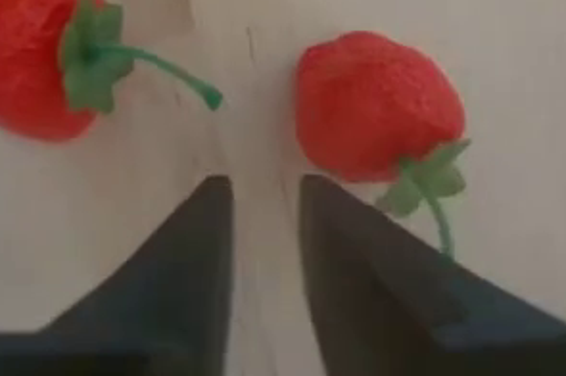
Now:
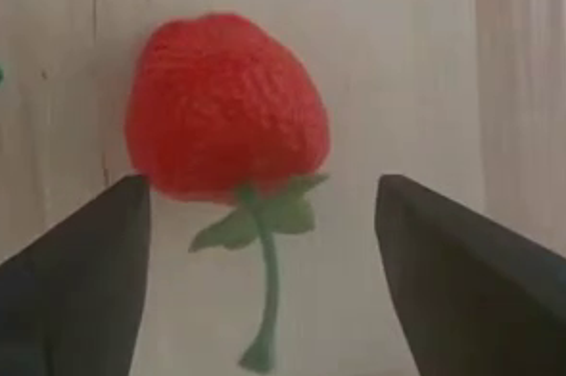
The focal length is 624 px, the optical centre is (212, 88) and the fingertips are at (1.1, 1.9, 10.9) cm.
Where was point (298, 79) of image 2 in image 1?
[429, 70]
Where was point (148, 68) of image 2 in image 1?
[305, 84]
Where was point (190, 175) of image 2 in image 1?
[358, 160]
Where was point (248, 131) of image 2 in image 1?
[398, 116]
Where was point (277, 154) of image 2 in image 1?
[424, 131]
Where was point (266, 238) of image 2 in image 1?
[432, 202]
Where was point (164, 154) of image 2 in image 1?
[333, 147]
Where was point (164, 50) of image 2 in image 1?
[316, 68]
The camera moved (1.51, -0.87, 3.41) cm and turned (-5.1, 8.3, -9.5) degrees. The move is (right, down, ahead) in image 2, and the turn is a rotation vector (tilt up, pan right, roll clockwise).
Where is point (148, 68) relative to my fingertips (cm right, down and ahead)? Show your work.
In image 1: (305, 84)
Lens distortion: small
Without the rotation = (305, 84) rotated by (5.1, -8.3, 9.5) degrees = (218, 37)
Disparity in x = 218 − 148 = 70 px
Pixels from centre = 218 − 212 = 6 px
Depth = (focal length × move right − pixels from centre × move ahead) ÷ disparity = (624 × 1.51 − 6 × 3.41) ÷ 70 = (942.24 − 20.46) ÷ 70 = 921.78 ÷ 70 = 13.2 cm
Right of the camera = (x − centre x) × depth ÷ focal length = (148 − 212) × 13.2 ÷ 624 = -1.4 cm
Down from the camera = (y − centre y) × depth ÷ focal length = (68 − 88) × 13.2 ÷ 624 = -0.4 cm
From the fingertips = (right, down, depth) − fingertips = (-1.4, -0.4, 13.2) − (1.1, 1.9, 10.9) = (-2.5, -2.3, 2.3) cm
Between the fingers? no
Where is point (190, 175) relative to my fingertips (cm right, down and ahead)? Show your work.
In image 1: (358, 160)
Lens distortion: small
Without the rotation = (358, 160) rotated by (5.1, -8.3, 9.5) degrees = (256, 118)
Disparity in x = 256 − 190 = 66 px
Pixels from centre = 256 − 212 = 44 px
Depth = (focal length × move right − pixels from centre × move ahead) ÷ disparity = (624 × 1.51 − 44 × 3.41) ÷ 66 = (942.24 − 150.04) ÷ 66 = 792.2 ÷ 66 = 12.0 cm
Right of the camera = (x − centre x) × depth ÷ focal length = (190 − 212) × 12.0 ÷ 624 = -0.4 cm
Down from the camera = (y − centre y) × depth ÷ focal length = (175 − 88) × 12.0 ÷ 624 = 1.7 cm
From the fingertips = (right, down, depth) − fingertips = (-0.4, 1.7, 12.0) − (1.1, 1.9, 10.9) = (-1.5, -0.2, 1.1) cm
Between the fingers? maybe
